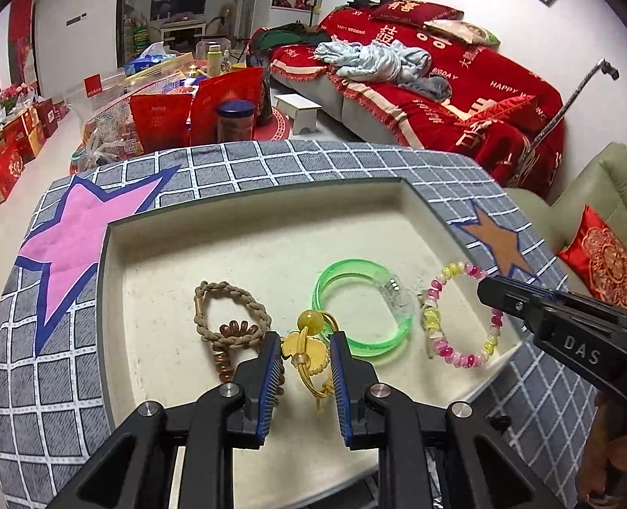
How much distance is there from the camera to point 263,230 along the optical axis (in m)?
0.23

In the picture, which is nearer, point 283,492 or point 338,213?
point 283,492

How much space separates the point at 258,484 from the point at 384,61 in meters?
1.57

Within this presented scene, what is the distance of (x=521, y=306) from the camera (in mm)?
119

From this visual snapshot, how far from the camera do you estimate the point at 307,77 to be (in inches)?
59.41

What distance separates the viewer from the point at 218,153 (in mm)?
300

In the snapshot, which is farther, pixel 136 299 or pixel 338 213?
pixel 338 213

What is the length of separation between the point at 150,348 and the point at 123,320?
0.03 meters

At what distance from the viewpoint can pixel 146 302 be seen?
0.16 meters

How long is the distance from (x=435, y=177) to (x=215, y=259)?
34.2 cm

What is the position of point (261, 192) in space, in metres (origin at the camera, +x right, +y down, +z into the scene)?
(-0.042, -0.051, 0.215)

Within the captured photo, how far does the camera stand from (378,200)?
10.82 inches

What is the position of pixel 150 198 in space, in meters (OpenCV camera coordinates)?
(-0.169, -0.061, 0.238)

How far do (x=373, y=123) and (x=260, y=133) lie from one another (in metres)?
0.68

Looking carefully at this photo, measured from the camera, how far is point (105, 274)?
0.469ft

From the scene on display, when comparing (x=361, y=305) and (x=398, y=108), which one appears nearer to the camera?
(x=361, y=305)

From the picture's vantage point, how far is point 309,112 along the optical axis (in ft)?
4.87

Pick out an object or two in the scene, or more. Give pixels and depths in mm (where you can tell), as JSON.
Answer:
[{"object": "pink star", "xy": [73, 243]}, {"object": "brown spiral tie", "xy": [233, 332]}, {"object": "yellow hair tie", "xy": [303, 351]}, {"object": "blue-lidded jar", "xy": [235, 121], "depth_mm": 559}, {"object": "red-covered sofa", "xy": [458, 92], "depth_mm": 1191}, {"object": "tan braided bracelet", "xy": [233, 303]}]
